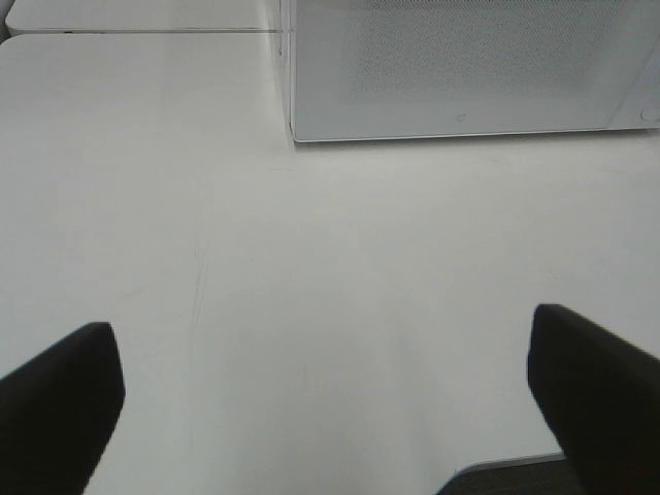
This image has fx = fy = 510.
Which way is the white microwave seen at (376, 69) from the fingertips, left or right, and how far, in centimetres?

5.0 centimetres right or so.

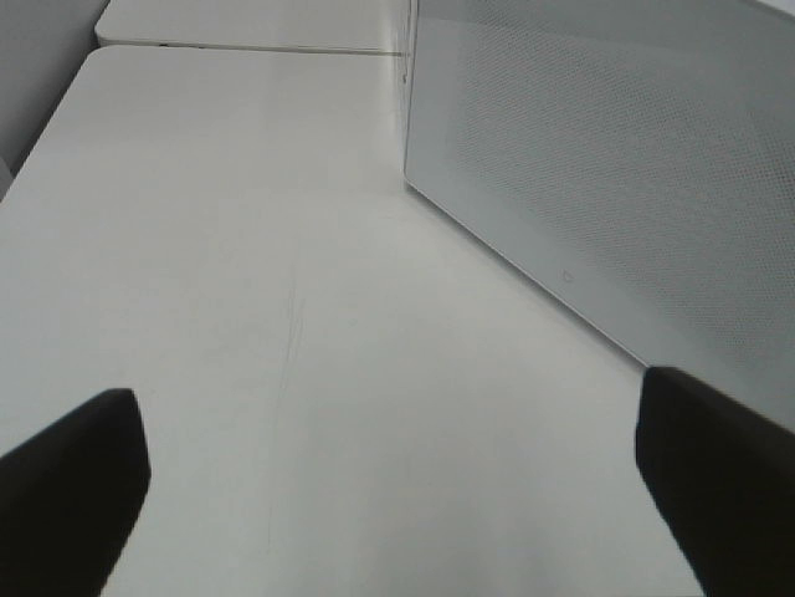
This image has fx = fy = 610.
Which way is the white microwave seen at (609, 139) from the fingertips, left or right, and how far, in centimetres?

13.0 centimetres right or so.

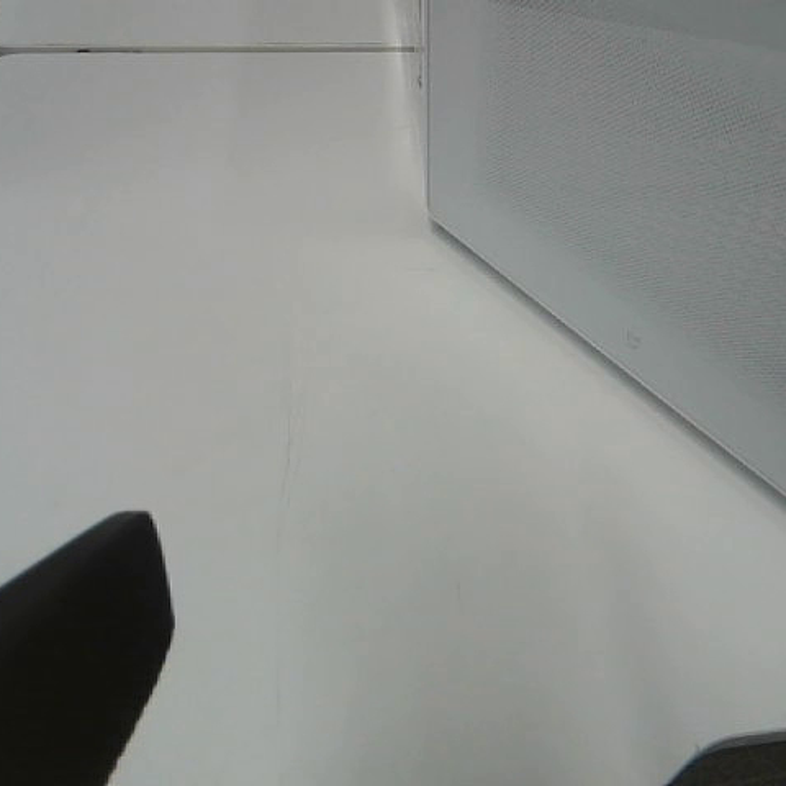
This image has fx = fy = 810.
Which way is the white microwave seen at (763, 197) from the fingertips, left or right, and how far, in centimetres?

11.0 centimetres right or so.

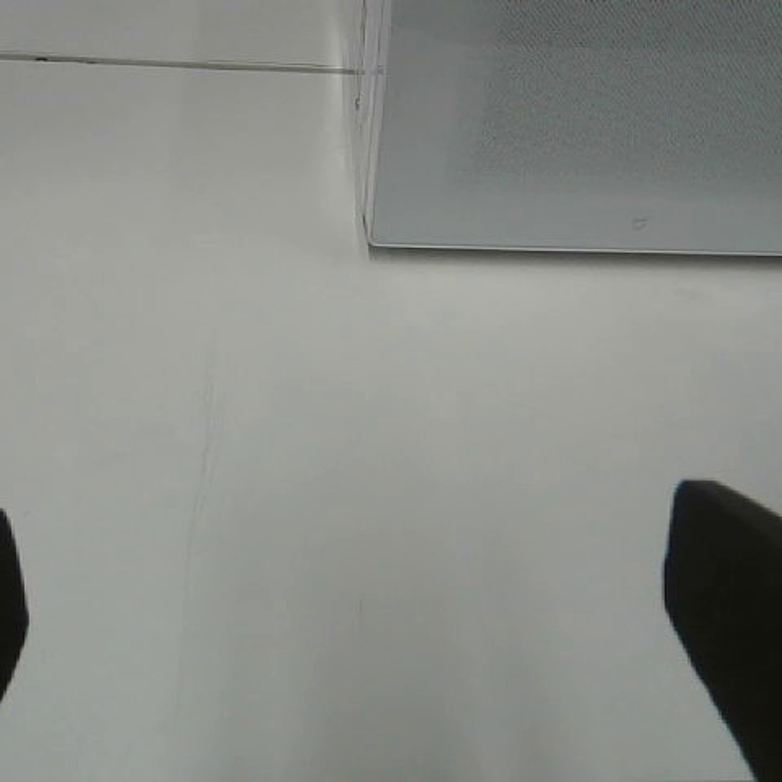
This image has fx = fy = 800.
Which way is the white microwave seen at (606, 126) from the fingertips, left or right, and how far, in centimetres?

15.1 centimetres right or so.

